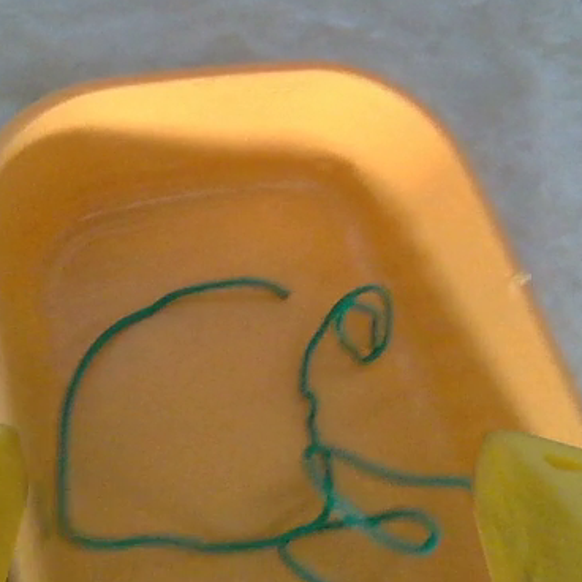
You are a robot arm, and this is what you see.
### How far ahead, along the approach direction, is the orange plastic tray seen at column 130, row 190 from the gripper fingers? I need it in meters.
0.149

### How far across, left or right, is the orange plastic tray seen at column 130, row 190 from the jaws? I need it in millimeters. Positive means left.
+45

